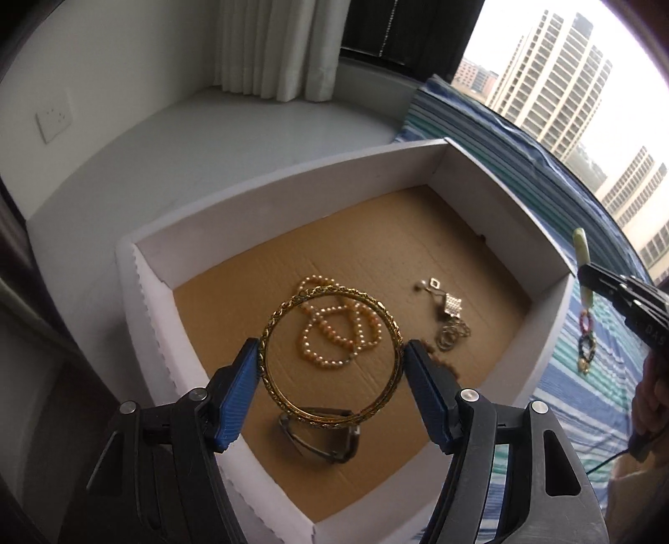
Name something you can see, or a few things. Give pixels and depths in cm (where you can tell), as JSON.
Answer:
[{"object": "dark watch", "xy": [322, 437], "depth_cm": 20.6}, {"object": "gold bangle", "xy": [331, 355]}, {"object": "silver pendant chain", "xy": [450, 312]}, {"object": "pearl strand", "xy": [339, 331]}, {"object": "white box", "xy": [268, 184], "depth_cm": 22.8}]

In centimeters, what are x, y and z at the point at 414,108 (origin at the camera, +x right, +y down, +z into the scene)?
(19.9, -41.0, 50.6)

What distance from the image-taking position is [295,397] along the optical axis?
0.735 feet

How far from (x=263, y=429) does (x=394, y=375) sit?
0.16 m

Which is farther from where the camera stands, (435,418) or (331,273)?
(331,273)

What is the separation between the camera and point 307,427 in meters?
0.21

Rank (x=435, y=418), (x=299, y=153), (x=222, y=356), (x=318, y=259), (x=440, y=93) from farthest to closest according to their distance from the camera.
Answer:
(x=440, y=93)
(x=299, y=153)
(x=318, y=259)
(x=222, y=356)
(x=435, y=418)

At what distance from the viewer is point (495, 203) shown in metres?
0.34

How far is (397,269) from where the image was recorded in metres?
0.32

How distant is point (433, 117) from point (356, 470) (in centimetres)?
68.3

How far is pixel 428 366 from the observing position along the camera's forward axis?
8.8 centimetres

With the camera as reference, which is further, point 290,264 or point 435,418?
point 290,264

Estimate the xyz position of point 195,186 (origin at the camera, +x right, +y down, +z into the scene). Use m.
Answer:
(-0.215, -0.142, 0.348)

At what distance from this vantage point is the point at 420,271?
0.32 m

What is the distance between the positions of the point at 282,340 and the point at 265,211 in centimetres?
13.3

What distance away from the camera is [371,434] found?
21.5 centimetres

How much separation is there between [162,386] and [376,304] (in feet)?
0.45

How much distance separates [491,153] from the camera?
49.1 centimetres
